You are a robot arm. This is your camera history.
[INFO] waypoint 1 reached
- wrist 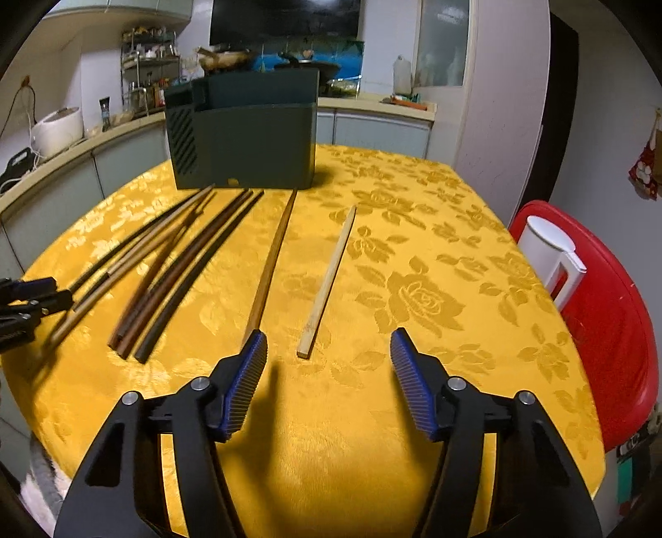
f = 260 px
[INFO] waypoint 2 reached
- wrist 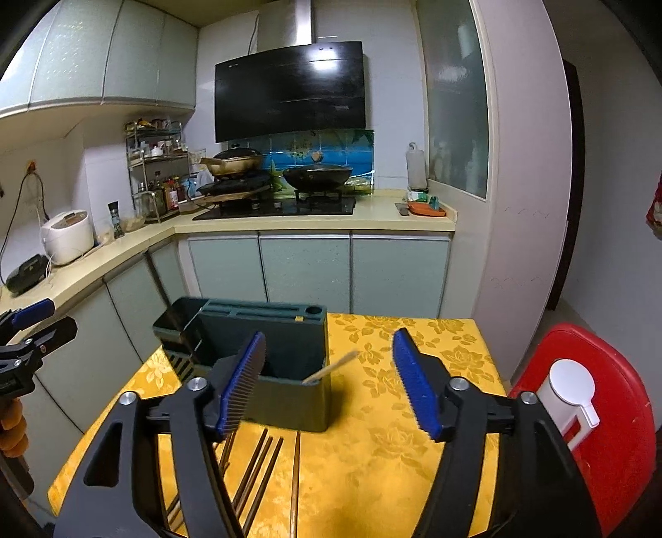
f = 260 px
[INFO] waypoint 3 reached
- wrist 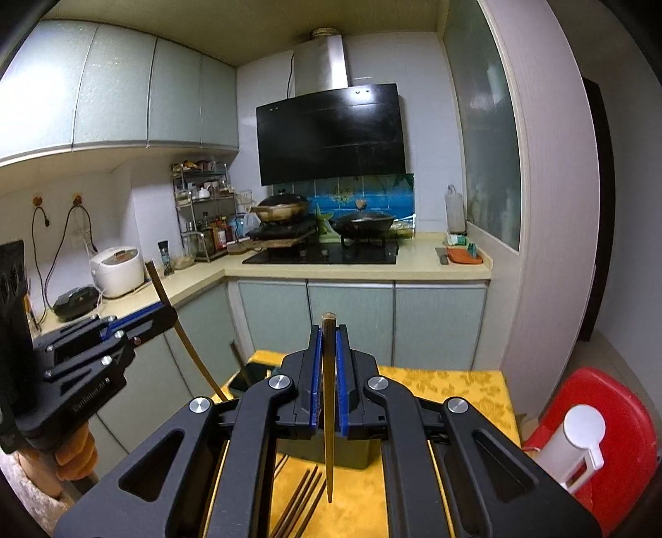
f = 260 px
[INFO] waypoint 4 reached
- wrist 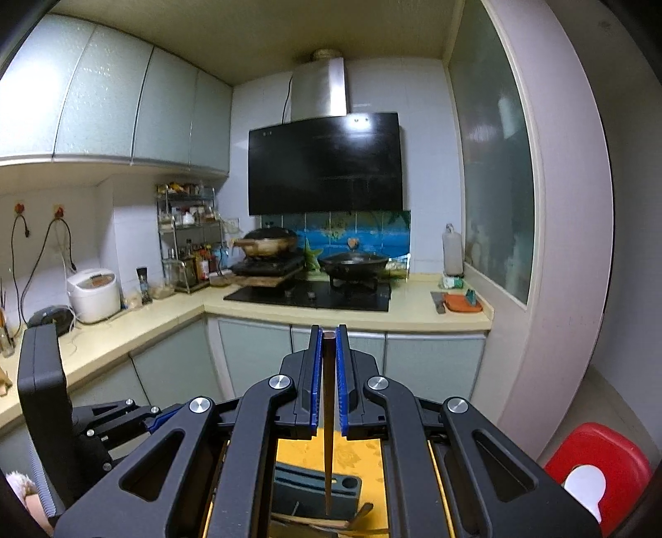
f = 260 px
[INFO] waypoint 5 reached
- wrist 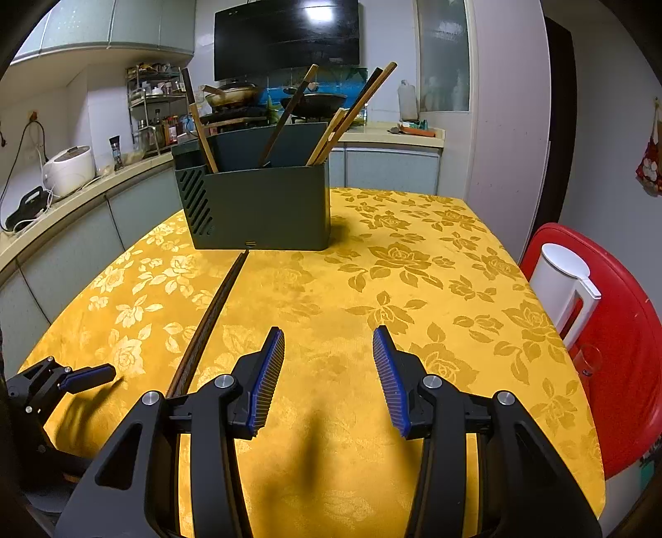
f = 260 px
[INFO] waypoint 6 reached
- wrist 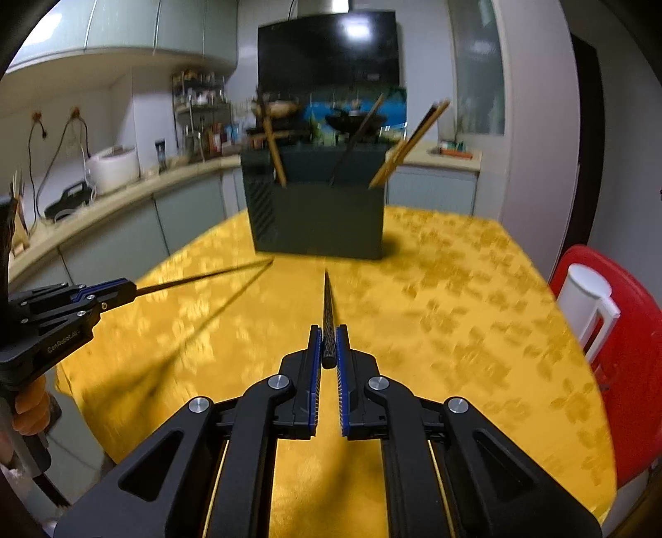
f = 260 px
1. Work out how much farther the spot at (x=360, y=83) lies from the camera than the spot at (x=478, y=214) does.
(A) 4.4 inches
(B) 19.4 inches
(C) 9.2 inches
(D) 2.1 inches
C
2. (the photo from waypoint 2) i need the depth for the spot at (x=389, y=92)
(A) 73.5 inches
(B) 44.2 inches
B
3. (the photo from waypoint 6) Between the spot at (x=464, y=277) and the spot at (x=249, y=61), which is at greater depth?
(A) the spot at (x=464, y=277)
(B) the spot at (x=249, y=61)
B
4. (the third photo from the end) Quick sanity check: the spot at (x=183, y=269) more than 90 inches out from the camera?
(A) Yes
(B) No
B
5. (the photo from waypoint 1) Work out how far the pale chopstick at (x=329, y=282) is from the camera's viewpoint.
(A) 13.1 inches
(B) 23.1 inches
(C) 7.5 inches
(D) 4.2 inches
C
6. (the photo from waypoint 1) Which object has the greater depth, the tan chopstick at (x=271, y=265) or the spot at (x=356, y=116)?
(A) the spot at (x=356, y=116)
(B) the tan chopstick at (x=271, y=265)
A
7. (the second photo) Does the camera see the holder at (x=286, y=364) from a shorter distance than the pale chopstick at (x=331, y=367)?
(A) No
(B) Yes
A
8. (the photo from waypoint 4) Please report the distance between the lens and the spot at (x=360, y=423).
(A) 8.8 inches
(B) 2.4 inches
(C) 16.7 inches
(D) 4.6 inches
B
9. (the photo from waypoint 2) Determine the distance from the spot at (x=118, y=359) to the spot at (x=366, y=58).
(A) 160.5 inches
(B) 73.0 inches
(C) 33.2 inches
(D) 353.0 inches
B
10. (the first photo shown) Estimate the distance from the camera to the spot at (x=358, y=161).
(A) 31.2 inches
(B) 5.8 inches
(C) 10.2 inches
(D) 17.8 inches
D
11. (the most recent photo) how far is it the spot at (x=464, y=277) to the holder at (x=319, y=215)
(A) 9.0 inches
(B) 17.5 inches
A
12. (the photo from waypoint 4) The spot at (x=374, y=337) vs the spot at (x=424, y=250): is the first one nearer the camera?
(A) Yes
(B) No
A
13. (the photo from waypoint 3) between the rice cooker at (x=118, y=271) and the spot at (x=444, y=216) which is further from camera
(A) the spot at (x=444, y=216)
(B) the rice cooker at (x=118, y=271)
A
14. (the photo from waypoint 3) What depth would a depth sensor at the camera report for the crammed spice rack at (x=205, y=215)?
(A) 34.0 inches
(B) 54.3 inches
B
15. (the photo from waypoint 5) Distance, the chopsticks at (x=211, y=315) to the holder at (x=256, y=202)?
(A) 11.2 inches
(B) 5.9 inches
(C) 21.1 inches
B
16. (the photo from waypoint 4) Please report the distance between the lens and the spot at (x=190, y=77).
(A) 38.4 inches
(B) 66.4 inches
A
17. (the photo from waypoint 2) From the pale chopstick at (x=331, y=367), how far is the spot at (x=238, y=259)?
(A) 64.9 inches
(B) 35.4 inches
B
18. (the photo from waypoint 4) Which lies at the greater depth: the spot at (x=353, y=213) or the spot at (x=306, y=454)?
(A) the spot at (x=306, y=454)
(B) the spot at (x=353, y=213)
B
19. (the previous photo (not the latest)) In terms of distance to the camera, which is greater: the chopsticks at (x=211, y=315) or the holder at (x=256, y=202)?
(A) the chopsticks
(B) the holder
B
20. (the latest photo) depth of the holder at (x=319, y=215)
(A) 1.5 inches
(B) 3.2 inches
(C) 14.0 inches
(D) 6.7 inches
C
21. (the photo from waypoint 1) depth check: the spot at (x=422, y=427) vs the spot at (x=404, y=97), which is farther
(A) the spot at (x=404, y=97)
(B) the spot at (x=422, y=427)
A
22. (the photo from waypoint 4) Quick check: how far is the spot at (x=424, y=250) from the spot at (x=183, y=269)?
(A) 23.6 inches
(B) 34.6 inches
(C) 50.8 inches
C
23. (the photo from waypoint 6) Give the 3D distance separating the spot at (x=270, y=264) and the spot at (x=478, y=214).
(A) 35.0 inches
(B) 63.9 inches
A
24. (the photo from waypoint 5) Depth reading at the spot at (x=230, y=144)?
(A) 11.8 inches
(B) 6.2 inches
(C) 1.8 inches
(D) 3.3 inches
A
